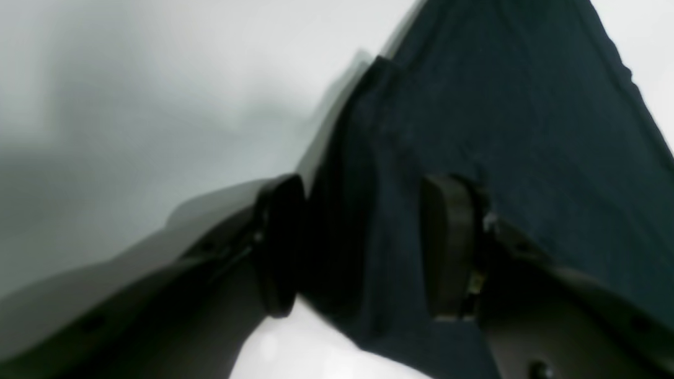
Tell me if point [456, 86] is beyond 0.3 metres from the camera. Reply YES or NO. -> NO.
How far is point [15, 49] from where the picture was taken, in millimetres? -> 98 millimetres.
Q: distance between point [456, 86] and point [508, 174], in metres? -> 0.064 metres.
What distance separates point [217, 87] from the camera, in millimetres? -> 121 millimetres.
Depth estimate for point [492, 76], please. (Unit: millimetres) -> 200 millimetres.
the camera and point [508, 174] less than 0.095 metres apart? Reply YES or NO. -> NO.
